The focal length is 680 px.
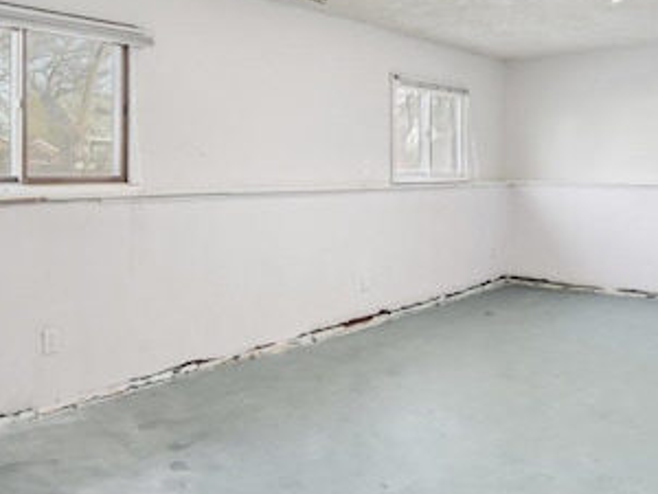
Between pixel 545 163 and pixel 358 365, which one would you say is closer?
pixel 358 365

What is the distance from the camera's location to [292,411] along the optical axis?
337 centimetres

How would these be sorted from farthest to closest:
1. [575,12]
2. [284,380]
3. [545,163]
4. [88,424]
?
[545,163]
[575,12]
[284,380]
[88,424]

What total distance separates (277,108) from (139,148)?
1083 millimetres

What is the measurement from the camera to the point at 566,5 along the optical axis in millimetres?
4442

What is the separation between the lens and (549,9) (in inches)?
180

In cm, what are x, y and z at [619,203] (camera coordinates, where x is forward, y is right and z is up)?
(613, 268, 42)

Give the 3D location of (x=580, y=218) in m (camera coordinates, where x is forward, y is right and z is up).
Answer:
(6.40, 2.41, 0.29)

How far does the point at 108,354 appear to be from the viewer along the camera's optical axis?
11.8ft

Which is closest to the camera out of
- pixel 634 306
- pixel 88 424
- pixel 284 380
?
pixel 88 424

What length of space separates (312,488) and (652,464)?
4.39 feet

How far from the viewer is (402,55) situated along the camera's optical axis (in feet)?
17.8

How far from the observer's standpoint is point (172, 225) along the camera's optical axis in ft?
12.5

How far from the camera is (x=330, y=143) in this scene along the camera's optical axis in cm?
485

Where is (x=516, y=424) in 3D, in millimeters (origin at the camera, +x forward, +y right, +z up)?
(3154, 856, -793)

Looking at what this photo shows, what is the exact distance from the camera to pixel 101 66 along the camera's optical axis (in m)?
3.57

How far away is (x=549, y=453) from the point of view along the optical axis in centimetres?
284

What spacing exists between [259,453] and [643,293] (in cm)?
448

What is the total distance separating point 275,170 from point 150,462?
2140 millimetres

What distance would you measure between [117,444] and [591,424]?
6.85 ft

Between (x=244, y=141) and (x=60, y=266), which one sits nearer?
(x=60, y=266)

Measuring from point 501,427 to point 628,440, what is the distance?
1.74 ft

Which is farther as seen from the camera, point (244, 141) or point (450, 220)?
point (450, 220)
